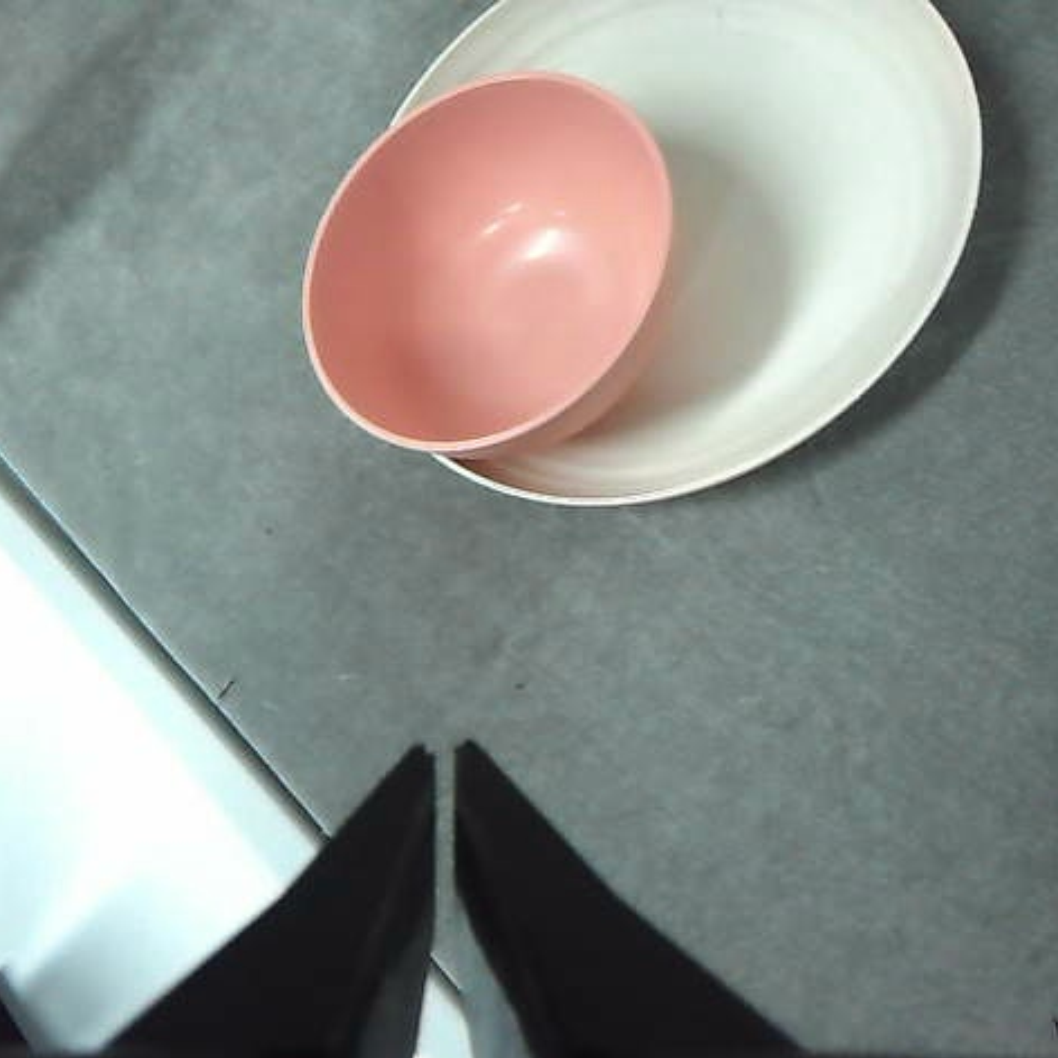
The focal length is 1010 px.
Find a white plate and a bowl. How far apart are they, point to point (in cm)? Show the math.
White plate: at (812, 122), depth: about 32.2 cm
Bowl: at (489, 256), depth: about 35.9 cm
Difference across the image: about 10.5 cm
Depth difference = 35.9 - 32.2 = 3.7 cm
Total distance = sqrt(difference across the image^2 + depth difference^2) = sqrt(10.5^2 + 3.7^2) = 11.1 cm
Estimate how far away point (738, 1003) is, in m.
0.071
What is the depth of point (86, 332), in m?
0.452
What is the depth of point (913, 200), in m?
0.296
